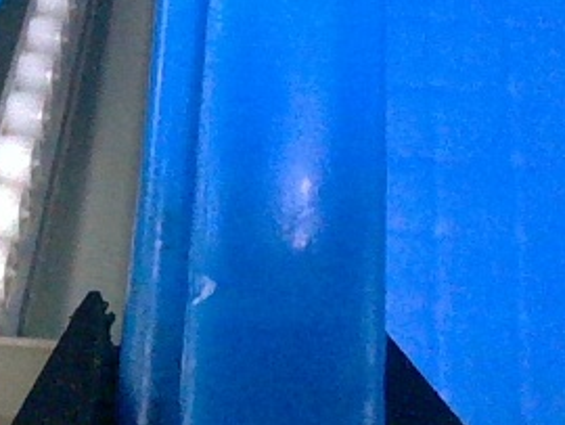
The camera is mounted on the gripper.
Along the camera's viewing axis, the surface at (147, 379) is 3 inches out.
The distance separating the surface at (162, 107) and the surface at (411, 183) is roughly 7 inches.
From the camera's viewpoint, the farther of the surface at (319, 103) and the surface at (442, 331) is the surface at (442, 331).
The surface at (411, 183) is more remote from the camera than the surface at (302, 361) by 7 inches.
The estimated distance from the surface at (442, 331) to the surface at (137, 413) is 6 inches.
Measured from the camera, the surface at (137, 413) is 3 inches away.
